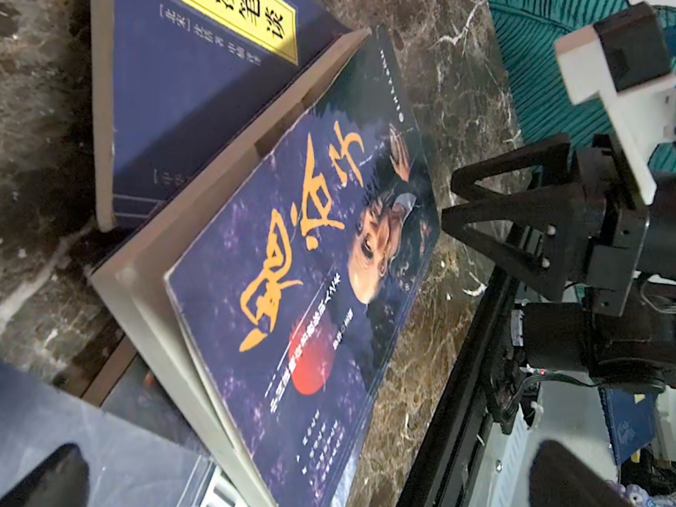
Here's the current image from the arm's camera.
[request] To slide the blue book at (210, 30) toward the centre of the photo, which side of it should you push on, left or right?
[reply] left
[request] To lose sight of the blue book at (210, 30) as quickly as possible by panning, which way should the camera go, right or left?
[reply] right
